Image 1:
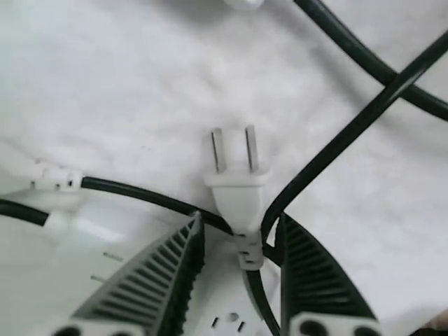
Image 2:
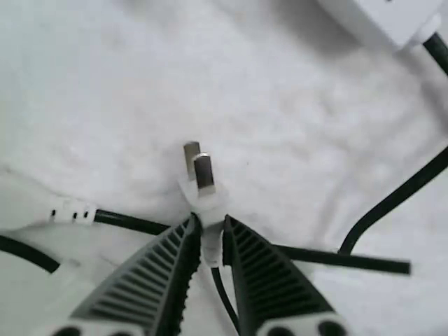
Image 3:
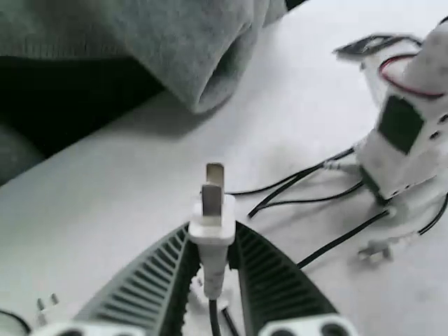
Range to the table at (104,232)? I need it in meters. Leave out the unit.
0.295

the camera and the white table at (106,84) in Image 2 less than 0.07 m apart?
No.

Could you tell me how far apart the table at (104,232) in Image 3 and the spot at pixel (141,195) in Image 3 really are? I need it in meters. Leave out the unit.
0.047

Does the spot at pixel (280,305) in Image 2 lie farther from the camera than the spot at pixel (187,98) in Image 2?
No.

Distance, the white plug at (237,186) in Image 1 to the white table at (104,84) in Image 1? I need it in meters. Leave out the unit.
0.058

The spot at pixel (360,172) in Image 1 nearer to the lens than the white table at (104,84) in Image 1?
No.

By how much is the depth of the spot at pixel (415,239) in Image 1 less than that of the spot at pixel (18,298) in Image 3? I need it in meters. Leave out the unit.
0.111

